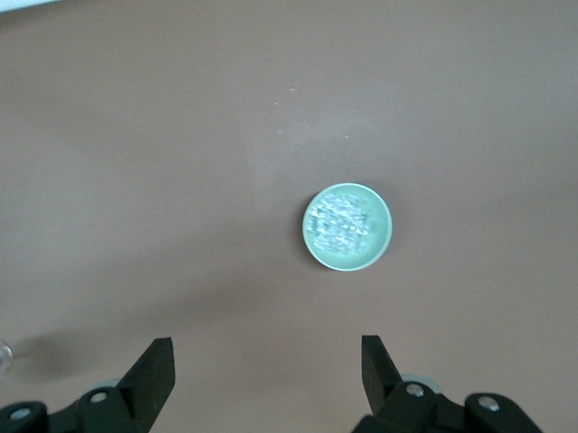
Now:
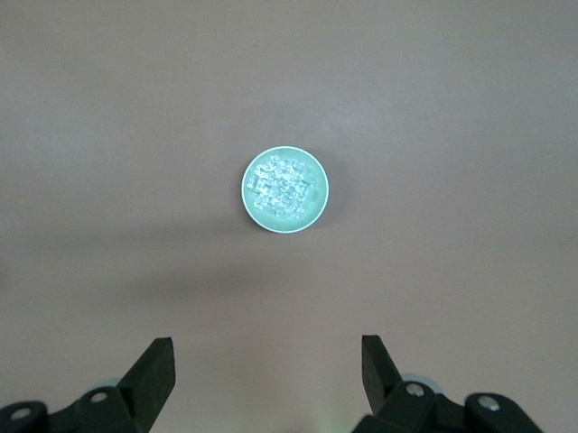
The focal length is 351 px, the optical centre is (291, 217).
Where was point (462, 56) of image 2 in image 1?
[497, 67]
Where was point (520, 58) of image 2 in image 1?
[554, 60]
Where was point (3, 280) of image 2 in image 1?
[68, 360]
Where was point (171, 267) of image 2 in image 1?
[237, 321]
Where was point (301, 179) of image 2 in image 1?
[359, 213]
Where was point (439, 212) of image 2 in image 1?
[497, 223]
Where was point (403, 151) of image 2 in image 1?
[453, 168]
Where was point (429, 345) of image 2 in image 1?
[508, 359]
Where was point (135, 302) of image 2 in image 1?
[204, 363]
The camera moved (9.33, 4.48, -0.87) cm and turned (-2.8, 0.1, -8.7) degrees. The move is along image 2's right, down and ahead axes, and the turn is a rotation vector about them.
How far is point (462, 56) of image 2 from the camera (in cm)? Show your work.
In image 1: (497, 67)
Lens distortion: small
With the camera's turn undone = (497, 67) rotated by (2.8, -0.1, 8.7) degrees = (522, 80)
Shift in x = 522 - 462 = 60 px
Pixels from centre = 522 - 291 = 231 px
Depth = (focal length · move right - pixels from centre · move ahead) / shift = (351 · 9.33 - 231 · (-0.87)) / 60 = (3274.83 - (-200.97)) / 60 = 3475.8 / 60 = 57.9 cm
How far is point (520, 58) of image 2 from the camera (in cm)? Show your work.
In image 1: (554, 60)
Lens distortion: small
With the camera's turn undone = (554, 60) rotated by (2.8, -0.1, 8.7) degrees = (581, 82)
Shift in x = 581 - 520 = 61 px
Pixels from centre = 581 - 291 = 290 px
Depth = (focal length · move right - pixels from centre · move ahead) / shift = (351 · 9.33 - 290 · (-0.87)) / 61 = (3274.83 - (-252.3)) / 61 = 3527.13 / 61 = 57.8 cm
